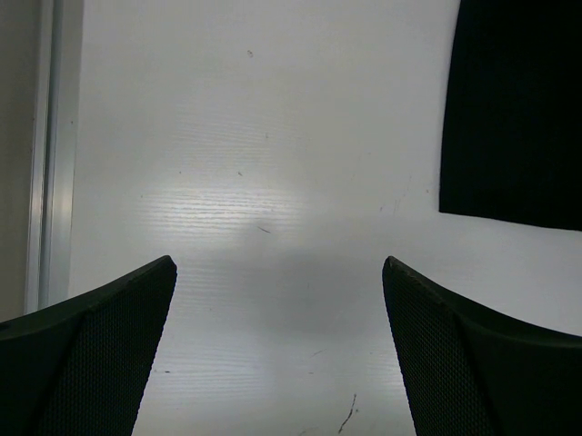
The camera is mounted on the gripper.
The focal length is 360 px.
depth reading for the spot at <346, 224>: 345 mm
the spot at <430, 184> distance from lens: 353 mm
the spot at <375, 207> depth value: 347 mm
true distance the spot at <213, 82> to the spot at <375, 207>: 195 mm
